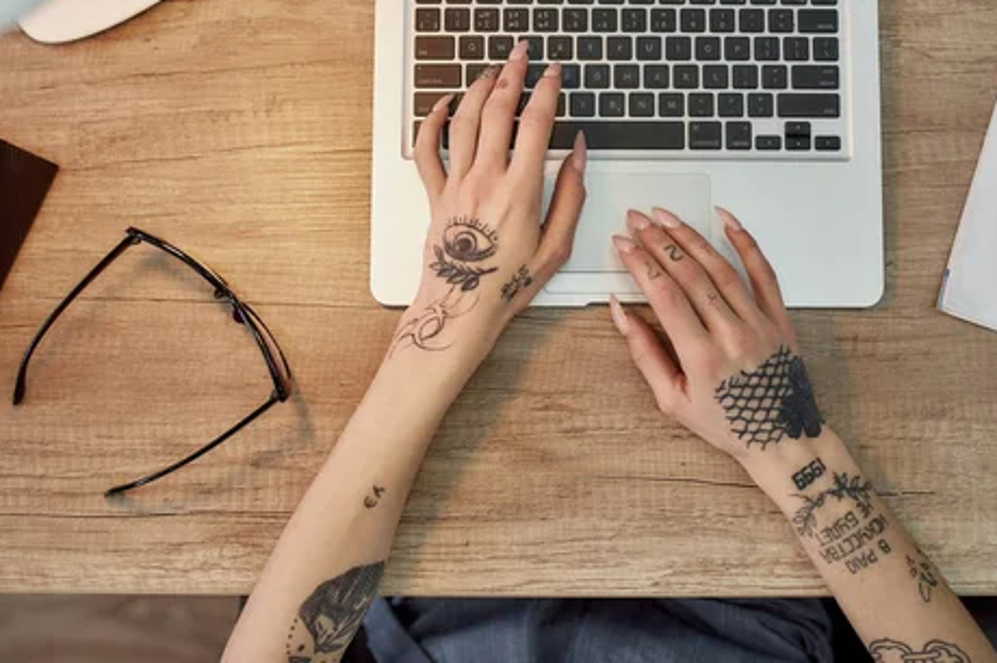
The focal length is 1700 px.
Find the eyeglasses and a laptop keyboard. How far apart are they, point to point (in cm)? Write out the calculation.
Eyeglasses: at (219, 293), depth ≈ 107.6 cm
Laptop keyboard: at (649, 63), depth ≈ 109.3 cm
Difference in the image plane ≈ 30.9 cm
Depth difference = 109.3 - 107.6 = 1.7 cm
Straight-line distance = sqrt(difference in the image plane^2 + depth difference^2) = sqrt(30.9^2 + 1.7^2) = 30.9 cm
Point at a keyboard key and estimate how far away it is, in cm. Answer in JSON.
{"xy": [620, 135], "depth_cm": 108.7}
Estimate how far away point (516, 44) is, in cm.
108.9
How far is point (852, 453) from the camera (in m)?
1.07
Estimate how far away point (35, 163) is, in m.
1.08
